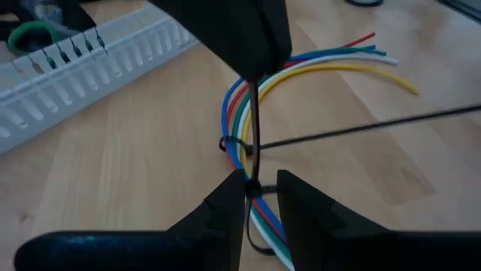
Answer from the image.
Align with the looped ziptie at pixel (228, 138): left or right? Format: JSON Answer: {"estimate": "left"}
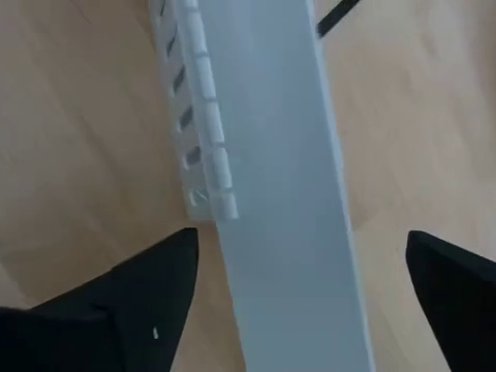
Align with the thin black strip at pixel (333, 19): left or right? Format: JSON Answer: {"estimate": "right"}
